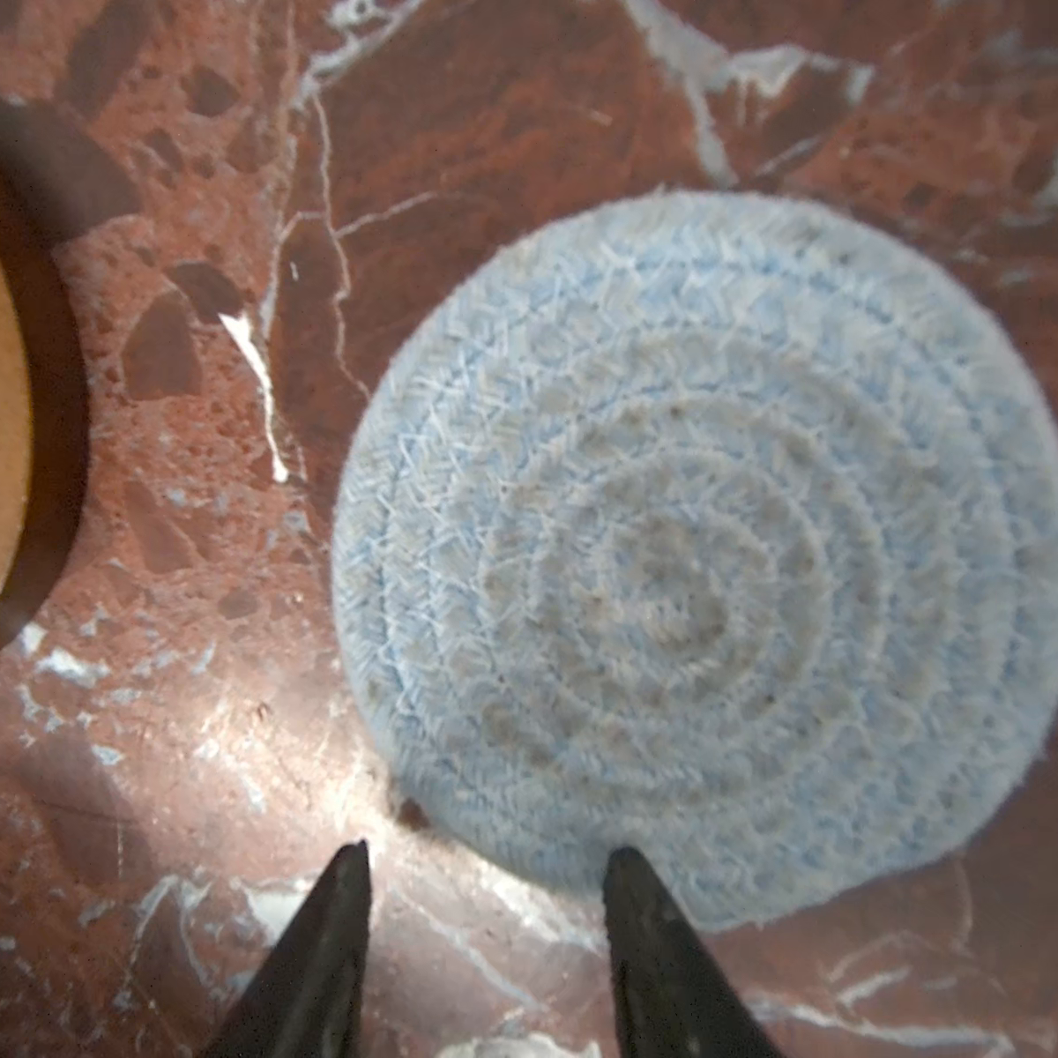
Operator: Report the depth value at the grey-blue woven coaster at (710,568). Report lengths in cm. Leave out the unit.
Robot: 8.8
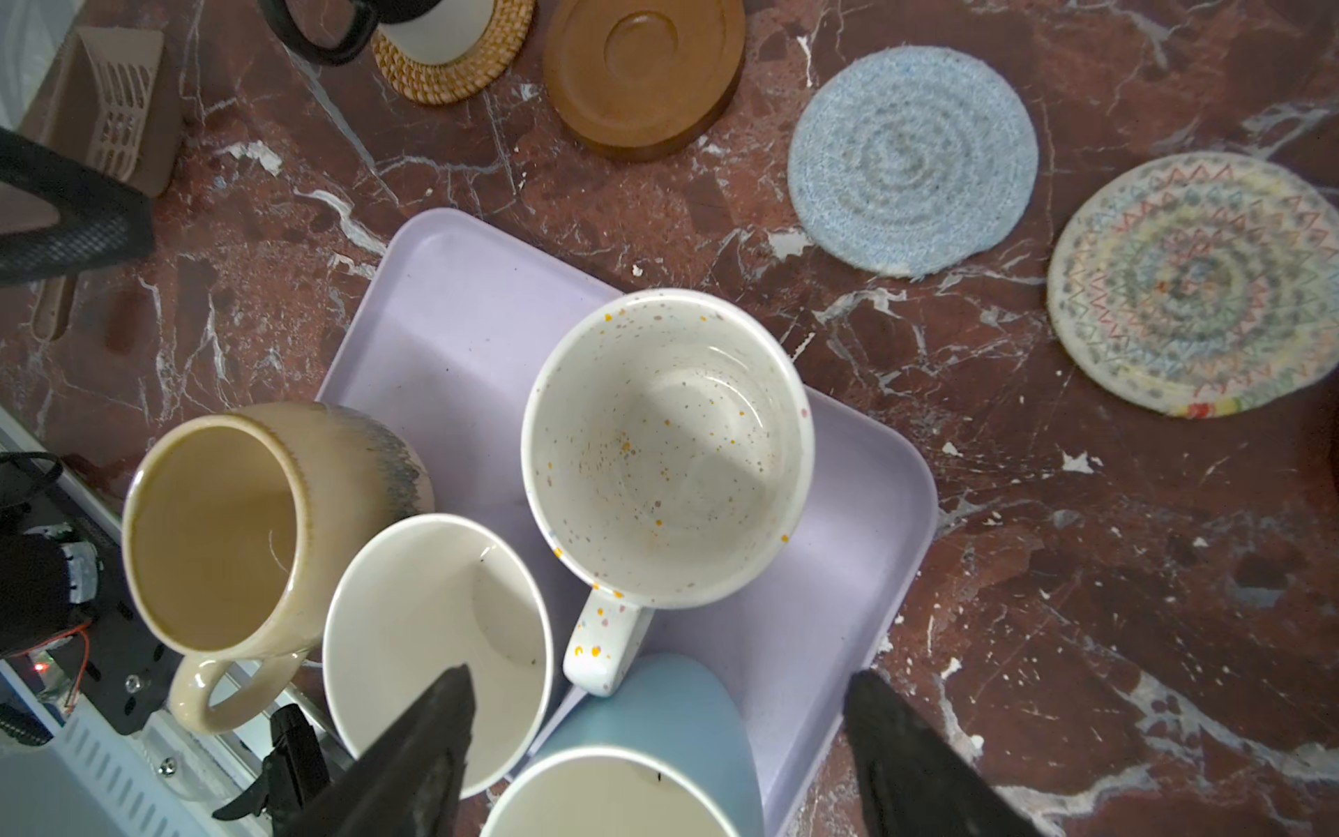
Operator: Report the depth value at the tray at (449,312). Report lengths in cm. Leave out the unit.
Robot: 26.7
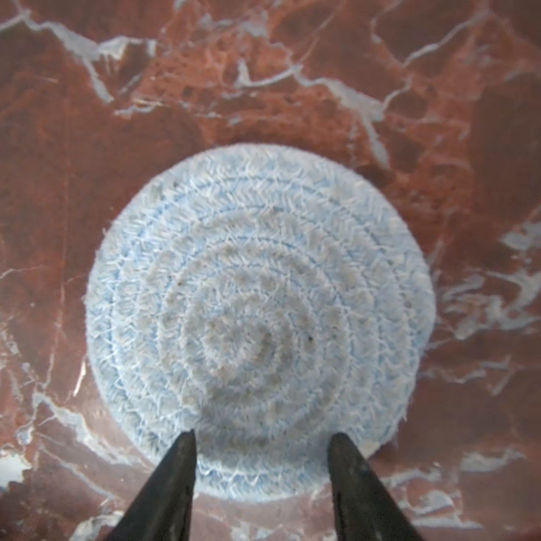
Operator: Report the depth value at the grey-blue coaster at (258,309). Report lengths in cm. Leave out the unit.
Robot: 9.3
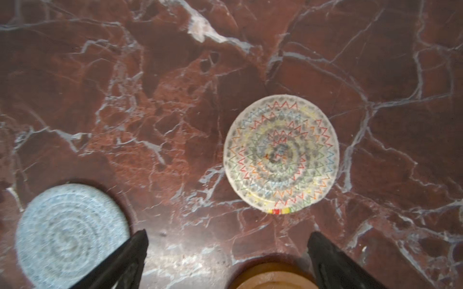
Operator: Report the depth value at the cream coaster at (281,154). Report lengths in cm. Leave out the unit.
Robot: 15.4
